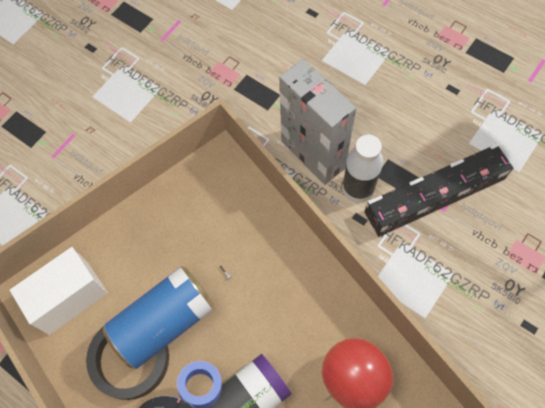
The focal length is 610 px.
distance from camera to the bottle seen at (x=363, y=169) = 0.760 metres
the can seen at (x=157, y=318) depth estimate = 0.702 metres
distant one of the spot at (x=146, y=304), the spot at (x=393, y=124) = the spot at (x=393, y=124)
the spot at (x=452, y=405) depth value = 0.743 metres
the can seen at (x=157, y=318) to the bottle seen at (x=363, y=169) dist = 0.305 metres
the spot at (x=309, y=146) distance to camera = 0.807 metres
